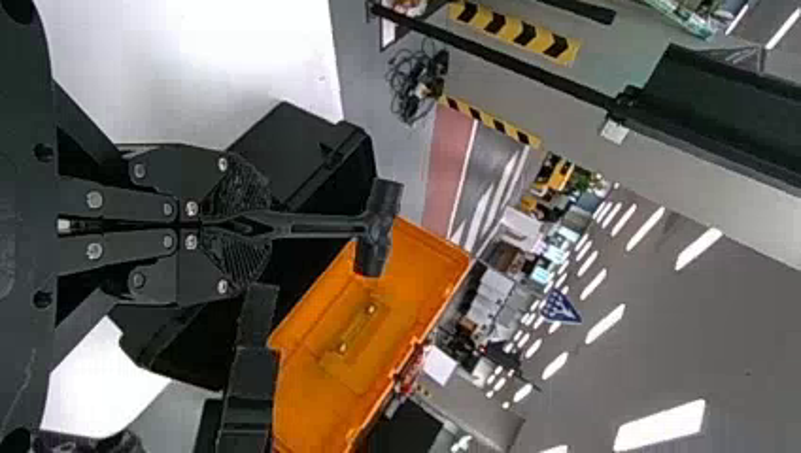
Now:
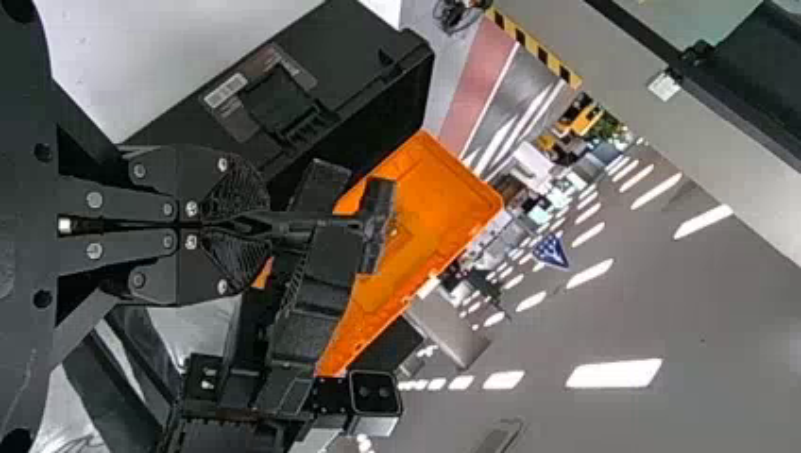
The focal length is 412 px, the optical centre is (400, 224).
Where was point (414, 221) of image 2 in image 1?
[391, 297]
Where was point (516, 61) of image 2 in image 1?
[479, 136]
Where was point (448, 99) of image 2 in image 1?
[423, 182]
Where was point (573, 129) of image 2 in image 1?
[550, 186]
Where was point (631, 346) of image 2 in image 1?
[669, 392]
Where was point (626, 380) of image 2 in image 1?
[675, 429]
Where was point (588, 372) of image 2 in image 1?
[632, 431]
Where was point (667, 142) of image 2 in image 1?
[635, 179]
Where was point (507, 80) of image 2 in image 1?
[474, 154]
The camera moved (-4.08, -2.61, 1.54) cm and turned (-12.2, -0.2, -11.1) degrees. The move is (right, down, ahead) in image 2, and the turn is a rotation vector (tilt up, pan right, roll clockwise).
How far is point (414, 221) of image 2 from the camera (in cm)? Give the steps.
In image 1: (391, 297)
Lens distortion: small
Corrected for the turn = (391, 297) rotated by (12.2, 0.2, 11.1) degrees = (387, 206)
Parallax in x = 387 - 414 = -27 px
Pixels from centre = 387 - 400 = -13 px
Depth = (focal length · move right - pixels from centre · move ahead) / parallax = (412 · (-4.08) - (-13) · 1.54) / (-27) = (-1680.96 - (-20.02)) / (-27) = -1660.94 / (-27) = 61.5 cm
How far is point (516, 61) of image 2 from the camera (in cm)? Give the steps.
In image 1: (479, 136)
Lens distortion: small
Corrected for the turn = (479, 136) rotated by (12.2, 0.2, 11.1) degrees = (511, 58)
Parallax in x = 511 - 516 = -5 px, too small to triangulate
Depth ≈ 398.7 cm
